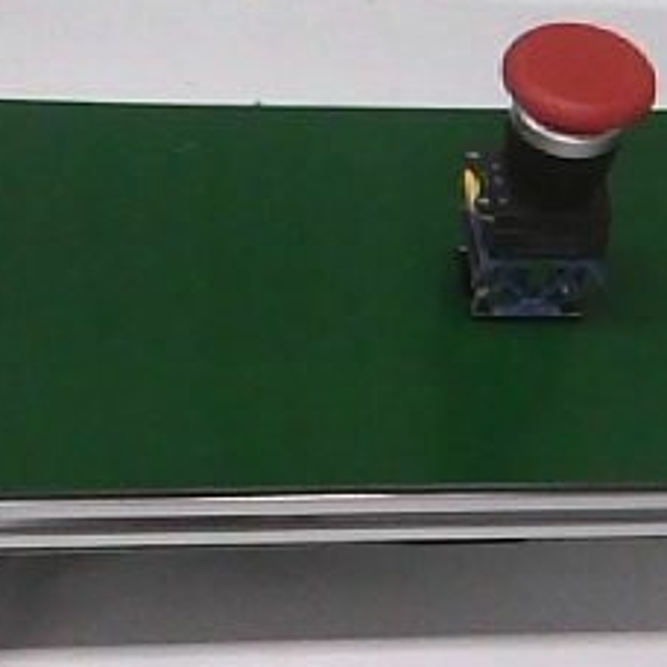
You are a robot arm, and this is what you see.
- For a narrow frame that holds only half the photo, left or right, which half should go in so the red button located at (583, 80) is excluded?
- left
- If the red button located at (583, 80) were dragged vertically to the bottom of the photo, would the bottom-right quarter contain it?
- yes
